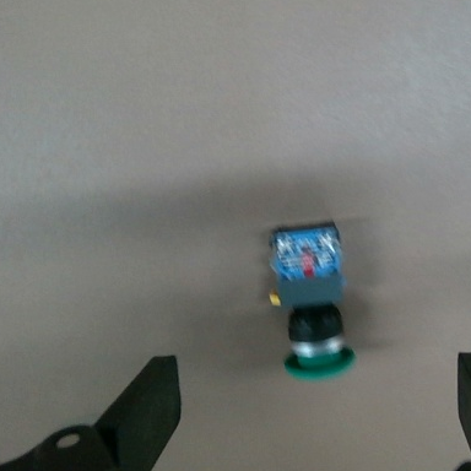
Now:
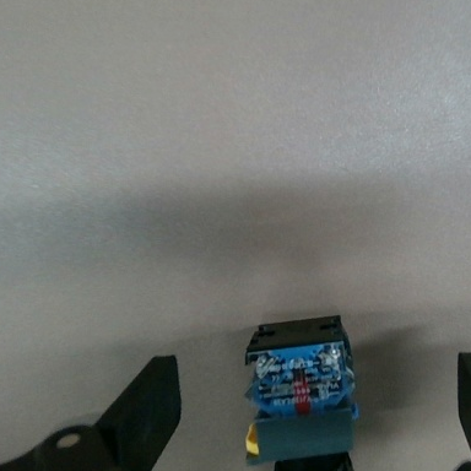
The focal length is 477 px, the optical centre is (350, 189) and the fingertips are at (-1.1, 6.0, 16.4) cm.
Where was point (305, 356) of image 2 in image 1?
[310, 239]
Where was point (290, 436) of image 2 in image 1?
[300, 292]
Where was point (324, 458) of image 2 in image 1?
[322, 307]
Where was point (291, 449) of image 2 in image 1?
[301, 300]
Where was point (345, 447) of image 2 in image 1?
[336, 300]
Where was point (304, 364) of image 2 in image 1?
[310, 245]
